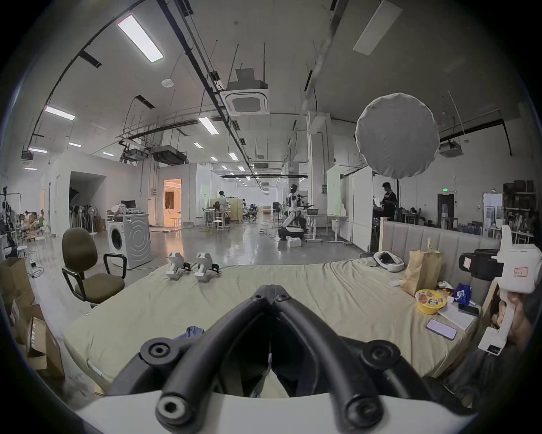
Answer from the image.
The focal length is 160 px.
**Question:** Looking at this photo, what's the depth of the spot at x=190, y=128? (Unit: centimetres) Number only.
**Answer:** 595.1

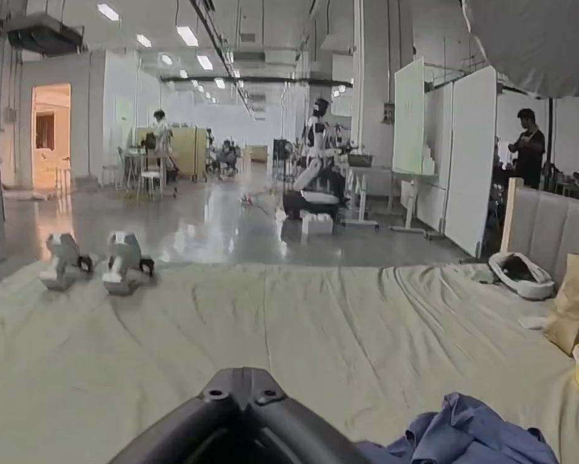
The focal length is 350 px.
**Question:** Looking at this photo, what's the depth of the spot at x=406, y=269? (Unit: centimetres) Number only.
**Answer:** 133.6

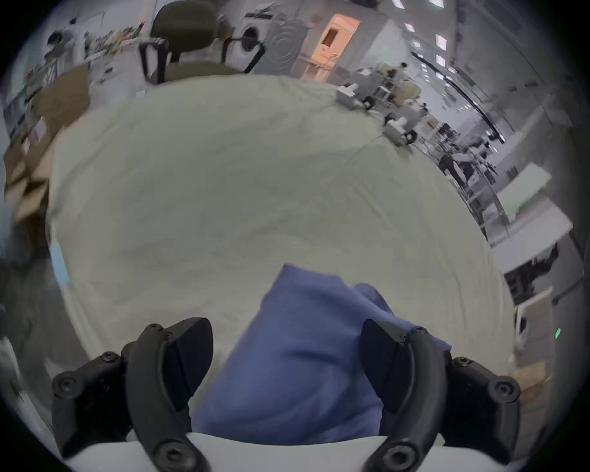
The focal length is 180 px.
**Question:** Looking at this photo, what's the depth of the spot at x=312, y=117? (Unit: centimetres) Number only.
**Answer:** 37.5

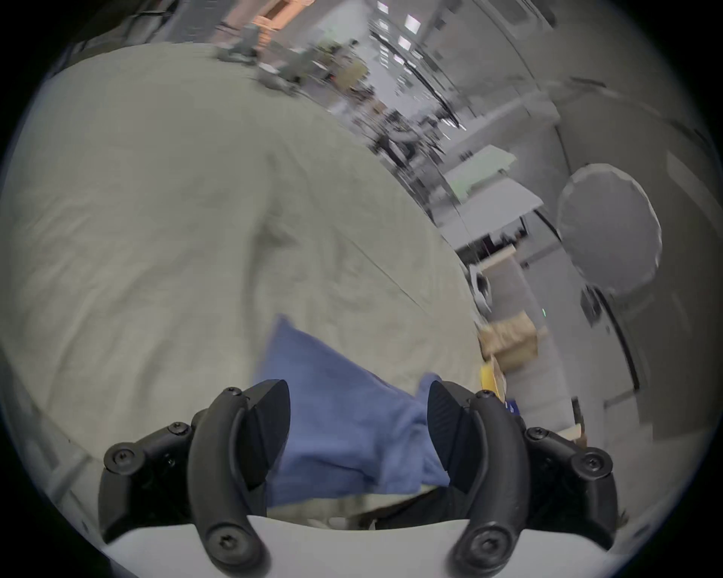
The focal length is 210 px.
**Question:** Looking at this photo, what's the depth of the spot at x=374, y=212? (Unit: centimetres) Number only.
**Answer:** 51.1

